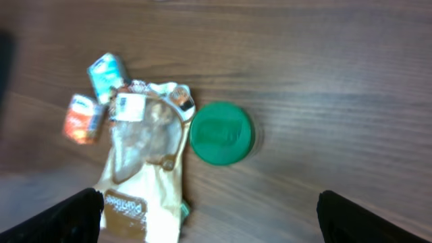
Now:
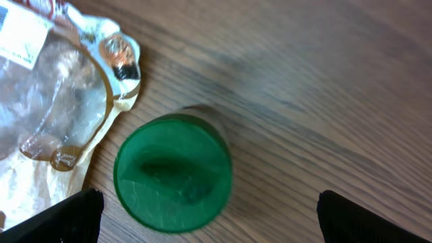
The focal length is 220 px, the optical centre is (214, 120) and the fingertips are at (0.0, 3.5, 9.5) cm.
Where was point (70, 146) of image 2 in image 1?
[168, 155]
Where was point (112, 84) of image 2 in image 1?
[181, 115]
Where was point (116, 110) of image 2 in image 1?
[187, 129]
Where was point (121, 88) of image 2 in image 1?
[186, 115]
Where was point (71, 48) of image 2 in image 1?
[156, 102]
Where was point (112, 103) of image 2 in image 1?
[184, 126]
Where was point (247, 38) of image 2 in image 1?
[247, 57]
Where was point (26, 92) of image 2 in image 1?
[141, 134]
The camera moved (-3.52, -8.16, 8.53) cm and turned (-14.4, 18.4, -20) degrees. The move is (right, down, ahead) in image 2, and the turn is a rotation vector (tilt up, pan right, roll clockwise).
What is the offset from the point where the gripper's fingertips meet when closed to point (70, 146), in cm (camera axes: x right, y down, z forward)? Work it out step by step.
Same point in image 1: (168, 155)
Lens distortion: small
Corrected for the turn = (168, 155) rotated by (14.4, -18.4, 20) degrees = (86, 67)
Disparity in y = 67 − 146 = -79 px
Pixels from centre = 67 − 120 = -53 px
Depth = (focal length × move down − pixels from centre × move ahead) / disparity = (220 × (-8.16) − (-53) × 8.53) / (-79) = (-1795.2 − (-452.09)) / (-79) = -1343.11 / (-79) = 17.0 cm
Right of the camera = (x − centre x) × depth / focal length = (70 − 214) × 17.0 / 220 = -11.1 cm
Down from the camera = (y − centre y) × depth / focal length = (146 − 120) × 17.0 / 220 = 2.0 cm
From the fingertips = (right, down, depth) − fingertips = (-11.1, 2.0, 17.0) − (0.0, 3.5, 9.5) = (-11.1, -1.5, 7.5) cm
Would the fingertips close on that exact spot? no
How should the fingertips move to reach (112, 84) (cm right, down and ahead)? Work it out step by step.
Same point in image 1: (181, 115)
Lens distortion: small
Corrected for the turn = (181, 115) rotated by (14.4, -18.4, 20) degrees = (115, 28)
Disparity in y = 28 − 84 = -56 px
Pixels from centre = 28 − 120 = -92 px
Depth = (focal length × move down − pixels from centre × move ahead) / disparity = (220 × (-8.16) − (-92) × 8.53) / (-56) = (-1795.2 − (-784.76)) / (-56) = -1010.44 / (-56) = 18.0 cm
Right of the camera = (x − centre x) × depth / focal length = (112 − 214) × 18.0 / 220 = -8.3 cm
Down from the camera = (y − centre y) × depth / focal length = (84 − 120) × 18.0 / 220 = -2.9 cm
From the fingertips = (right, down, depth) − fingertips = (-8.3, -2.9, 18.0) − (0.0, 3.5, 9.5) = (-8.3, -6.4, 8.5) cm
Would the fingertips close on that exact spot? no
